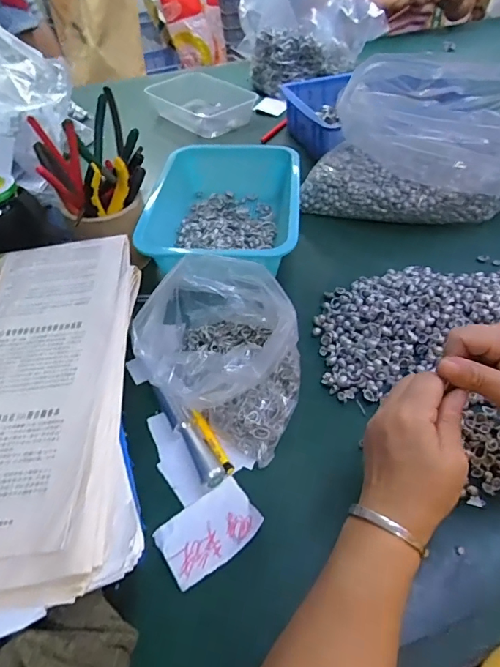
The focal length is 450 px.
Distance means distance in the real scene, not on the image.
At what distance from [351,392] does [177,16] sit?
2.01 meters

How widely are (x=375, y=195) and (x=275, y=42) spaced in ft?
1.58

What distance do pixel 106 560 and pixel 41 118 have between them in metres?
0.57

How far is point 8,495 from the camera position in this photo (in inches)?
11.94

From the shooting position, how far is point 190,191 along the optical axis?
0.68m

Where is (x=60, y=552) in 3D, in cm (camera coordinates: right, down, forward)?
(-10.8, 12.3, 27.8)

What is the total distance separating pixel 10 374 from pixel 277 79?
78.4 cm

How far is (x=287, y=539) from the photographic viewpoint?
0.38m

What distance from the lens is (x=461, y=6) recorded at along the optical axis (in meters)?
1.01

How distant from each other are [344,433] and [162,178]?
47.3 centimetres

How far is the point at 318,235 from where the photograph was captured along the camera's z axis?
24.27 inches

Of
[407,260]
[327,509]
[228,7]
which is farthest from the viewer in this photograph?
[228,7]

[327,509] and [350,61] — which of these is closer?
[327,509]

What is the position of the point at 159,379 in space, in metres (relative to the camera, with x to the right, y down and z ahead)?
(-0.076, 0.037, 0.394)

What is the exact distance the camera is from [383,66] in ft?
1.81

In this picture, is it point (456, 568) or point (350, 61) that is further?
point (350, 61)

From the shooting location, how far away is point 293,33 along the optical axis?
32.70 inches

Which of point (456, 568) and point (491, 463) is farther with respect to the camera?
point (491, 463)

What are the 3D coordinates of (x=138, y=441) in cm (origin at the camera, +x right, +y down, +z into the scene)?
(-10.2, 9.7, 43.4)

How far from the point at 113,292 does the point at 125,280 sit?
23 millimetres

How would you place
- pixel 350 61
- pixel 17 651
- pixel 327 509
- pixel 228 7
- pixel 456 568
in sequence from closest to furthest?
pixel 17 651
pixel 456 568
pixel 327 509
pixel 350 61
pixel 228 7

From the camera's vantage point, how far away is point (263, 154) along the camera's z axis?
0.65 meters

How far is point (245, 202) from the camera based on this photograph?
2.200 feet
